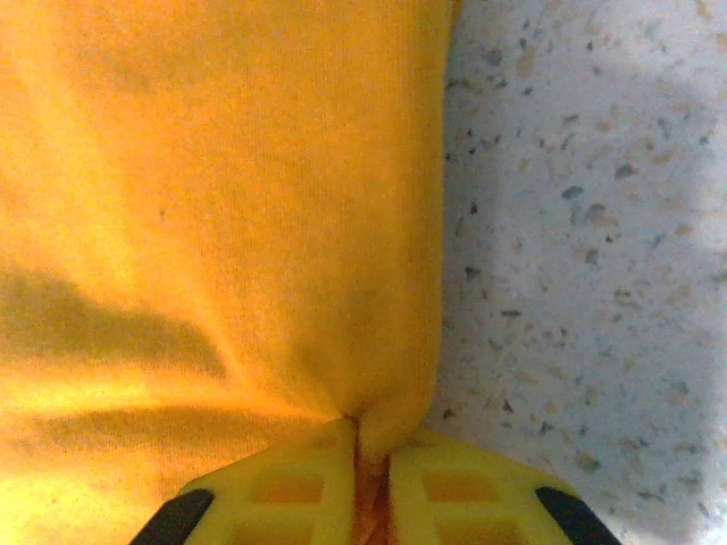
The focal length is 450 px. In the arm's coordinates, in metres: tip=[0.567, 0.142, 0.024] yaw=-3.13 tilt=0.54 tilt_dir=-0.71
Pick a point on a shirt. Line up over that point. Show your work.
Shirt: at (227, 193)
Going straight down, the gripper lands at: (371, 442)
Error right in the picture ~ -0.030 m
Error up in the picture ~ 0.052 m
Picture right, in the arm's axes = (cos(yaw), sin(yaw)) = (cos(-3.13), sin(-3.13)) = (-1.000, -0.012)
Picture up, in the arm's axes = (-sin(yaw), cos(yaw)) = (0.012, -1.000)
Move = error right * picture right + error up * picture up = -0.030 * (-1.000, -0.012) + 0.052 * (0.012, -1.000) = (0.031, -0.052) m
New position = tip + move = (0.567, 0.142) + (0.031, -0.052) = (0.598, 0.090) m
Length of the move = sqrt(0.031**2 + (-0.052)**2) = 0.061 m
Lined up to begin with (within 0.02 m)? 0.061 >= 0.02, so no
